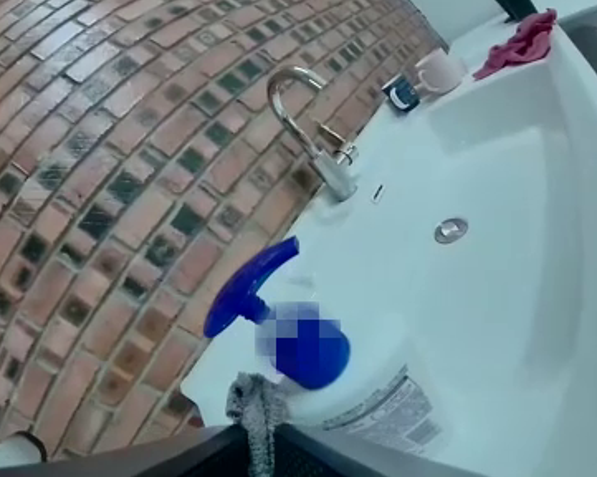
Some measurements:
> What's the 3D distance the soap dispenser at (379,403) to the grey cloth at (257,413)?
2.0 inches
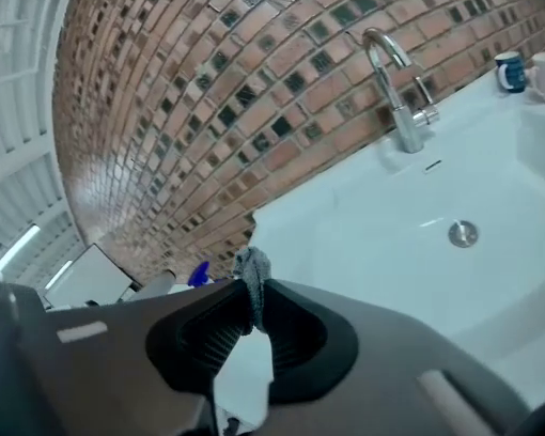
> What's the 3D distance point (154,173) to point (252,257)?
27.3 inches
